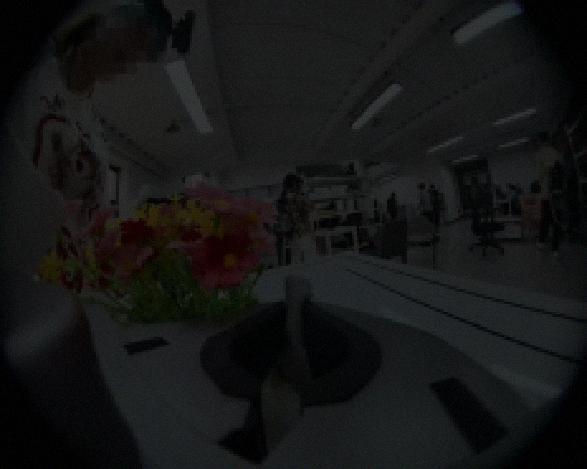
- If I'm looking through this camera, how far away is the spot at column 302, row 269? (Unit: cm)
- Estimated at 46 centimeters.
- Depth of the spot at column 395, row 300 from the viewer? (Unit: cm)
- The spot at column 395, row 300 sits about 19 centimeters away.
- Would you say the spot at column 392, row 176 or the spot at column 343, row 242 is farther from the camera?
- Probably the spot at column 392, row 176.
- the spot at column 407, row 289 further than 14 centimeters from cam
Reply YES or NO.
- YES
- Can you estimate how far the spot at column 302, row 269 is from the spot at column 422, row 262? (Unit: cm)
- I get 302 centimeters.
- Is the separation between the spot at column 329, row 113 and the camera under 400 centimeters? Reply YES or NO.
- YES
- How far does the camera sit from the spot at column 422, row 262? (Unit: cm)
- It's 212 centimeters away.
